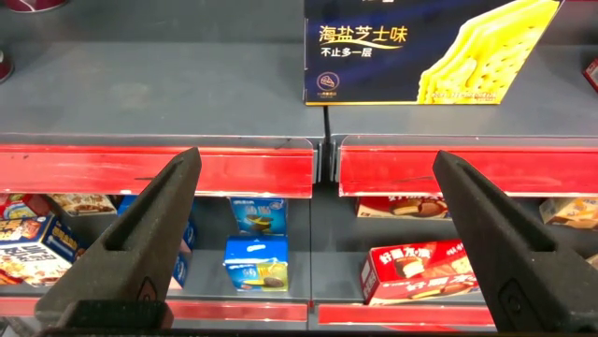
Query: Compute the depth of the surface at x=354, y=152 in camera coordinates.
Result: 0.227 meters.
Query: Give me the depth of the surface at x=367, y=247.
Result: 0.594 meters.
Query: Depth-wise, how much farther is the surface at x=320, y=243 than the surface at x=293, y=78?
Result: 0.325 meters.
